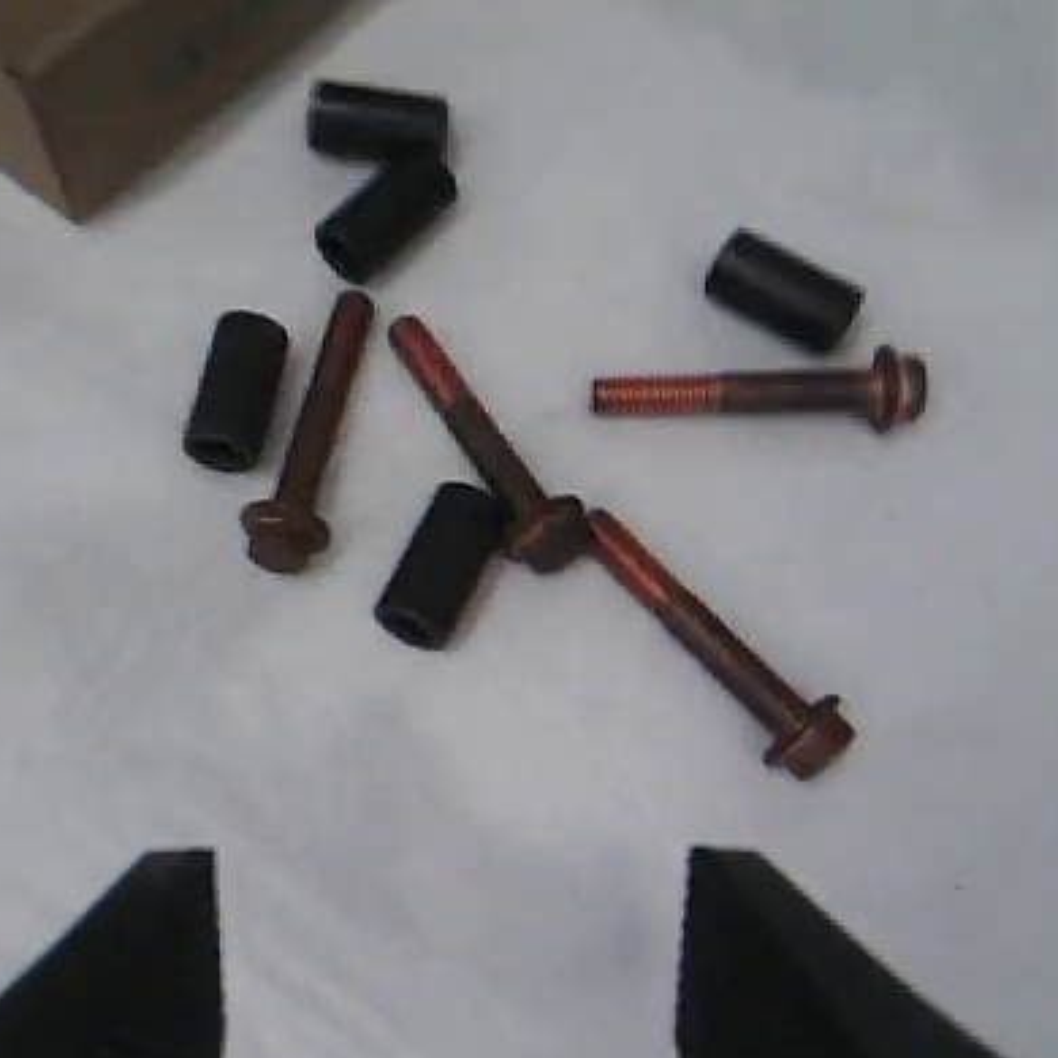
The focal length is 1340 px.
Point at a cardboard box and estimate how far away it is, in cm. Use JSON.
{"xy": [74, 96], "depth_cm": 28.6}
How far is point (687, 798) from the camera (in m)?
0.26
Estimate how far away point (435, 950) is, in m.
0.25
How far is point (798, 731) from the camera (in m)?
0.26
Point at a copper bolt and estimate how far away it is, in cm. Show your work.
Location: (888, 394)
Edge pixels: (595, 390), (926, 390)
Apparent size = 926 − 595 = 331 px
Actual size ≈ 6.9 cm
Depth = focal length × actual size ÷ apparent size = 1340 × 6.9 ÷ 331 = 27.9 cm
